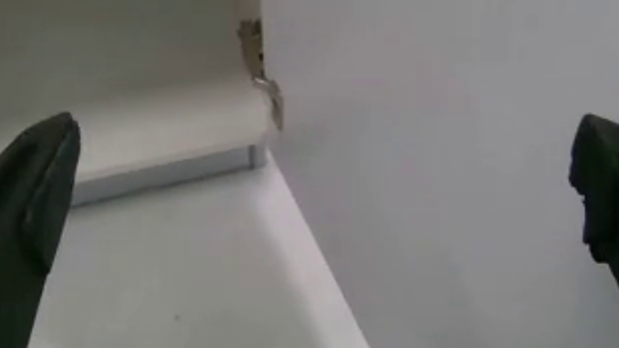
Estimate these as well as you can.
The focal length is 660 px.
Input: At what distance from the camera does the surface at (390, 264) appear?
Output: roughly 422 mm
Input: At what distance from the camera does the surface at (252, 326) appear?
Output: roughly 681 mm
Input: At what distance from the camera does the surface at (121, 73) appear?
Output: roughly 666 mm
